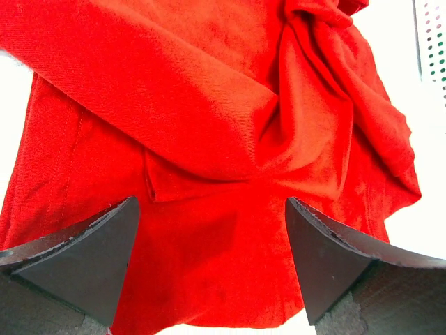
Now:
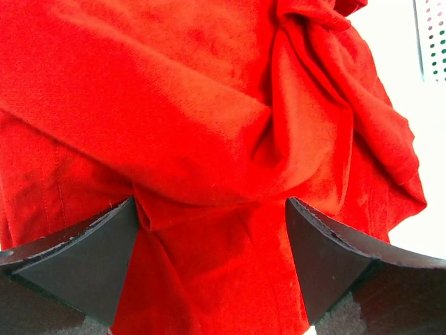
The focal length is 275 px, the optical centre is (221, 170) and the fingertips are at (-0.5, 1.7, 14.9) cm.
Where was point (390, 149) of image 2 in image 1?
[387, 141]
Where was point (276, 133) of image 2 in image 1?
[282, 118]
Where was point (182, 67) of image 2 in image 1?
[202, 52]
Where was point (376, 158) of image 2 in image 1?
[374, 149]
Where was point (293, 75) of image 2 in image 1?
[299, 67]
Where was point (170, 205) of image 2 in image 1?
[179, 178]
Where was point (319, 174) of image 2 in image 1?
[320, 162]
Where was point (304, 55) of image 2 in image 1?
[309, 50]
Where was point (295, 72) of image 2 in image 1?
[300, 64]
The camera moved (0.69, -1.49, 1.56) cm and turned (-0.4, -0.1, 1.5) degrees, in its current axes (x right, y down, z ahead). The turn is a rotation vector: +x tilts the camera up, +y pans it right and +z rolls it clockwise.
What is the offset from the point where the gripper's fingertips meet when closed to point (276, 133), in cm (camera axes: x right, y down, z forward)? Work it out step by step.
Same point in image 1: (282, 118)
Lens distortion: small
Without the rotation = (282, 118) rotated by (0.4, 0.1, -1.5) degrees = (281, 114)
Shift in y = 114 - 133 = -19 px
Pixels from centre = 114 - 170 = -56 px
Depth = (focal length * move down - pixels from centre * move ahead) / shift = (275 * (-1.49) - (-56) * 1.56) / (-19) = (-409.75 - (-87.36)) / (-19) = -322.39 / (-19) = 17.0 cm
Right of the camera = (x - centre x) * depth / focal length = (276 - 221) * 17.0 / 275 = 3.4 cm
Down from the camera = (y - centre y) * depth / focal length = (133 - 170) * 17.0 / 275 = -2.3 cm
From the fingertips = (right, down, depth) - fingertips = (3.4, -2.3, 17.0) - (-0.5, 1.7, 14.9) = (3.9, -4.0, 2.1) cm
If I closed now, would that point be between the fingertips? no
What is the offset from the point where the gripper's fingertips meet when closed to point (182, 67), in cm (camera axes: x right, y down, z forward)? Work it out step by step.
Same point in image 1: (202, 52)
Lens distortion: small
Without the rotation = (202, 52) rotated by (0.4, 0.1, -1.5) degrees = (199, 50)
Shift in x = 199 - 182 = 17 px
Pixels from centre = 199 - 221 = -22 px
Depth = (focal length * move right - pixels from centre * move ahead) / shift = (275 * 0.69 - (-22) * 1.56) / 17 = (189.75 - (-34.32)) / 17 = 224.07 / 17 = 13.2 cm
Right of the camera = (x - centre x) * depth / focal length = (182 - 221) * 13.2 / 275 = -1.9 cm
Down from the camera = (y - centre y) * depth / focal length = (67 - 170) * 13.2 / 275 = -4.9 cm
From the fingertips = (right, down, depth) - fingertips = (-1.9, -4.9, 13.2) - (-0.5, 1.7, 14.9) = (-1.4, -6.6, -1.7) cm
If I closed now, would that point be between the fingertips? no
